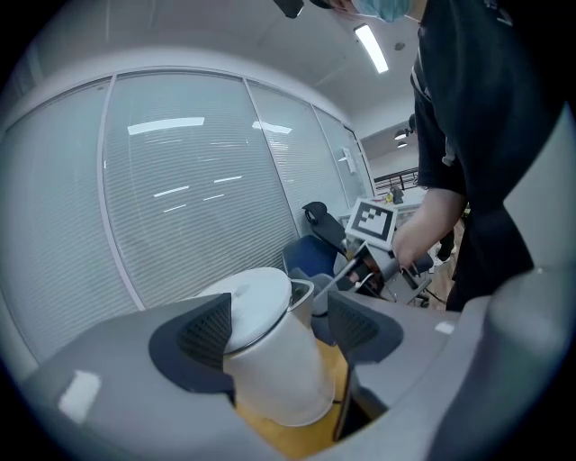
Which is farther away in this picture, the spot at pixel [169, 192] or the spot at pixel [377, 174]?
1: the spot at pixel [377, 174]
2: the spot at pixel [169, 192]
1
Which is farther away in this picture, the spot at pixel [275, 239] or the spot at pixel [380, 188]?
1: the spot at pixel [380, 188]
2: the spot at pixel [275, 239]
1
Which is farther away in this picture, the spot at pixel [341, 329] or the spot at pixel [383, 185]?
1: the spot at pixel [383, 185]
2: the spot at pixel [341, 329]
1
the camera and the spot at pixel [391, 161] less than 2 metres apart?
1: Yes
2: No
2
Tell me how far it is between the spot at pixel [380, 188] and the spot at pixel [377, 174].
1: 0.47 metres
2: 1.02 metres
1
